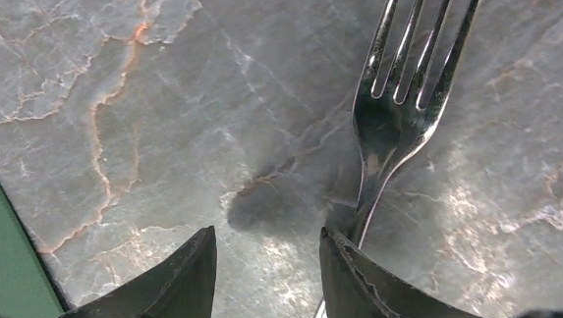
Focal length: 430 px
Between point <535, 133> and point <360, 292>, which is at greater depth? For point <535, 133> versus point <360, 292>, the deeper object is point <535, 133>.
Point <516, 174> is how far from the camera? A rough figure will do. In camera coordinates, point <516, 174> has a depth of 132 mm.
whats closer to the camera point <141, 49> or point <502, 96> Of point <141, 49> and point <502, 96>, nearest the camera position is point <502, 96>.
